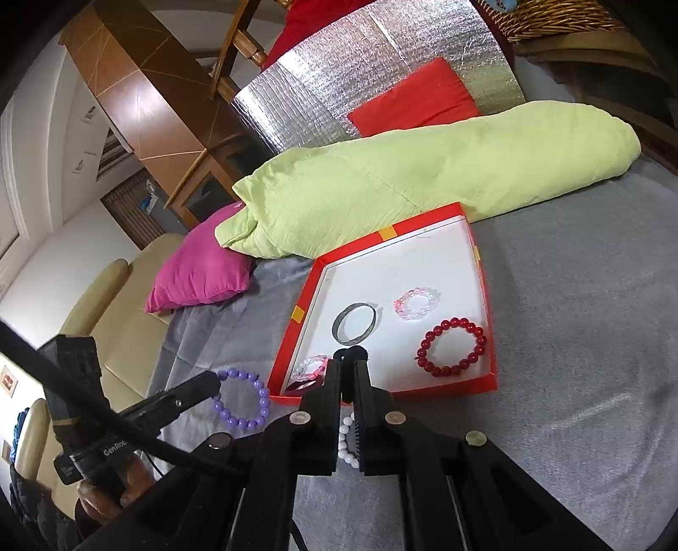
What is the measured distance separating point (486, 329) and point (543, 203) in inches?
8.75

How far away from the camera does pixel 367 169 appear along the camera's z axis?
14.23 inches

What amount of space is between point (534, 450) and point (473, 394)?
0.072 meters

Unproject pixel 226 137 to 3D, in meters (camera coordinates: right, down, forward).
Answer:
(-0.467, -0.644, 0.815)

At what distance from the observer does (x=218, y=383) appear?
180 mm

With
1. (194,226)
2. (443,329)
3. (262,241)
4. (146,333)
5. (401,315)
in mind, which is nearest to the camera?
(443,329)

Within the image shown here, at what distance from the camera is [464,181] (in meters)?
0.304

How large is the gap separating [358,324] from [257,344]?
213mm

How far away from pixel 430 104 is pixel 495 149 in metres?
0.509

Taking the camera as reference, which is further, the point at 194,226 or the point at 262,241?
the point at 194,226

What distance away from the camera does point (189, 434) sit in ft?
1.245

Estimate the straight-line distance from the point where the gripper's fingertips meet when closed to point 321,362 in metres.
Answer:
0.189

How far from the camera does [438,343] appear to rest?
23.1cm

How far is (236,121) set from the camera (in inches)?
33.66

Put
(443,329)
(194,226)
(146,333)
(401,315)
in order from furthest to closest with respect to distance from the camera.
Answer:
(194,226)
(146,333)
(401,315)
(443,329)

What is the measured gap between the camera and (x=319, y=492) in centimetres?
19.2

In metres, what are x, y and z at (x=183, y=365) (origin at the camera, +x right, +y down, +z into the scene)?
(-0.423, 0.176, 0.580)

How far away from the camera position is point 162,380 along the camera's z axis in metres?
0.580

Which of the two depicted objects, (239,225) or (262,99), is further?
(262,99)

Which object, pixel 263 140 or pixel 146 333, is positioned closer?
pixel 146 333

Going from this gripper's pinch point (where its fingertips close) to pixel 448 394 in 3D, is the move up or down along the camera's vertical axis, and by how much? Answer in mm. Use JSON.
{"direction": "down", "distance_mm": 40}

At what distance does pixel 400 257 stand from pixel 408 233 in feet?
0.157

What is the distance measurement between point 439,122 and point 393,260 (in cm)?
56.6

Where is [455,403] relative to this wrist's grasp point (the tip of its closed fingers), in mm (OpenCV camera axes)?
(90, 49, 57)

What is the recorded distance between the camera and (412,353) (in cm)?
24.3

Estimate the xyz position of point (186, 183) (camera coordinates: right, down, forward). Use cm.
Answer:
(-65.9, -48.6, 86.9)

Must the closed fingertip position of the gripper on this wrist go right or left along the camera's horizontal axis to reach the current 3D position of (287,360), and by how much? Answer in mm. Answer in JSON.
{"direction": "left", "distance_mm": 78}
